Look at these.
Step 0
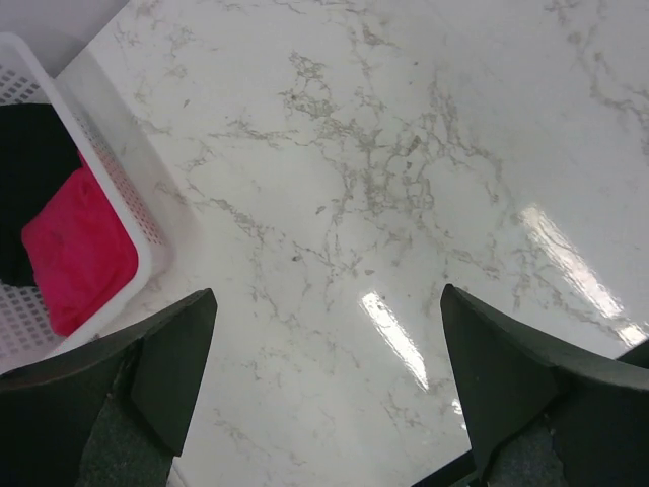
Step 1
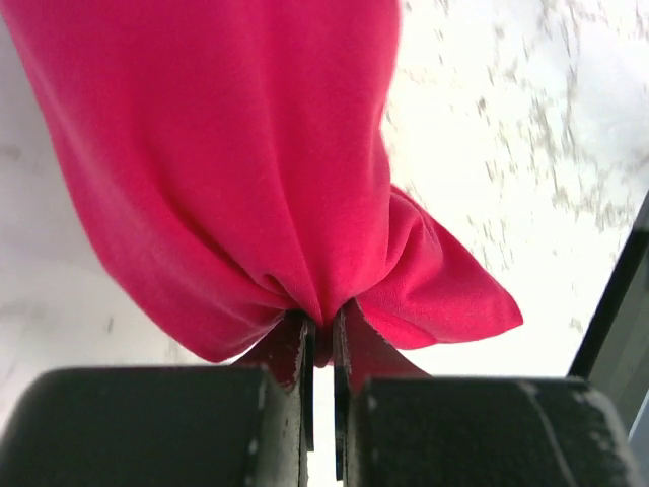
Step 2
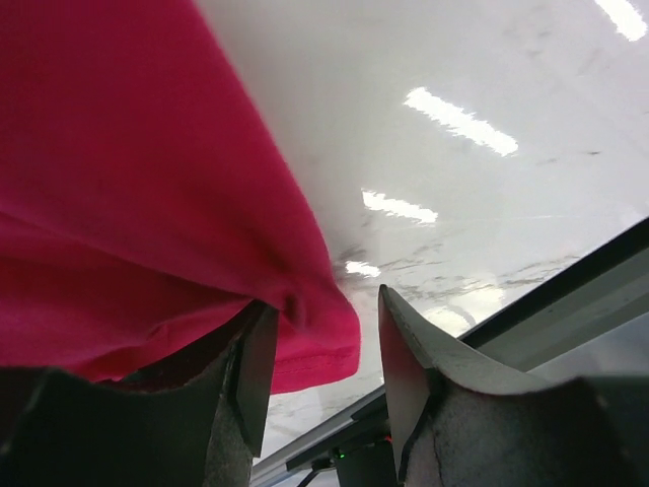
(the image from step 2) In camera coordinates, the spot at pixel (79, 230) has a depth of 95mm.
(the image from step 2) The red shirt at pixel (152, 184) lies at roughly 92mm from the camera.
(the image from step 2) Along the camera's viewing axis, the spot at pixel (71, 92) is 74mm out.
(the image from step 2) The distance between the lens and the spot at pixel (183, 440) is 57mm.
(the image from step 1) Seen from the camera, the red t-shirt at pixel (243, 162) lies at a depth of 127mm.
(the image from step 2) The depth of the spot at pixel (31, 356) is 125mm.
